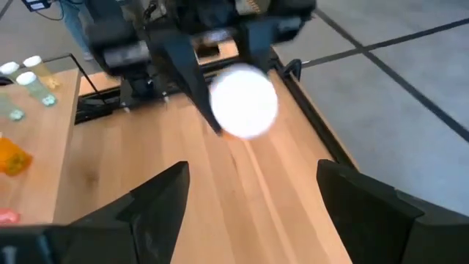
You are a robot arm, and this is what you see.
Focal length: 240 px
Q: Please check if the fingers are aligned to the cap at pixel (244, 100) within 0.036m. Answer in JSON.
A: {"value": true}
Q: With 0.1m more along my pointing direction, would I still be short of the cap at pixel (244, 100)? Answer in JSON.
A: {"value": false}
